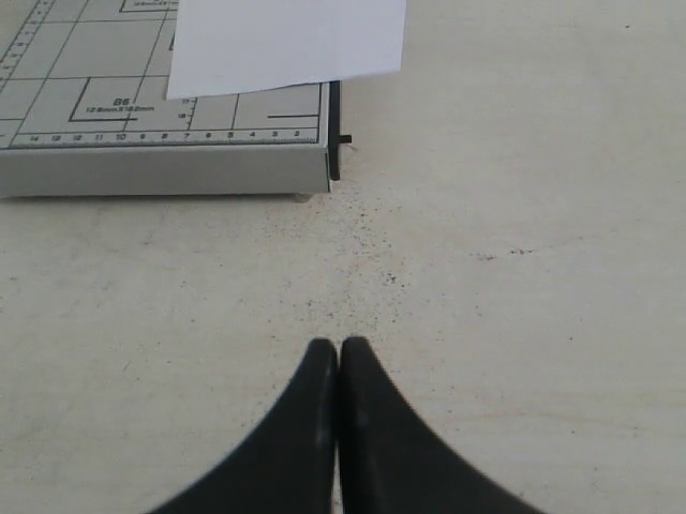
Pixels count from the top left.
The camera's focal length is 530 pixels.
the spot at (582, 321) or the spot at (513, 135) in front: The spot at (582, 321)
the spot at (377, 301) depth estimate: 0.23m
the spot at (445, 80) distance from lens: 0.31m
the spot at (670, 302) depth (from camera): 0.22m
